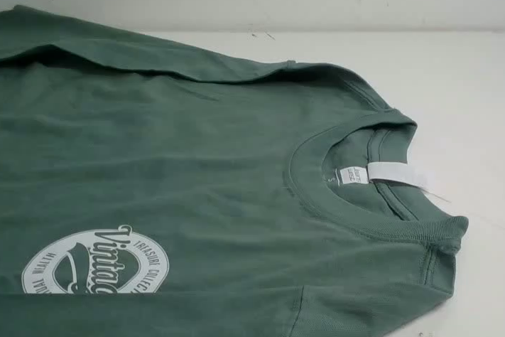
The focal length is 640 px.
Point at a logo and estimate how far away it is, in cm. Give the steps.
Position in the image: (101, 260)
Opposite edges: (32, 259), (167, 259)
Size in the image = 167 − 32 = 135 px
Physical size ≈ 7.9 cm
Depth = focal length × physical size / size in the image = 640 × 7.9 / 135 = 37.5 cm
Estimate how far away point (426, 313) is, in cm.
34.9
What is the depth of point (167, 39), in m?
0.689
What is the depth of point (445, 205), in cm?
44.1
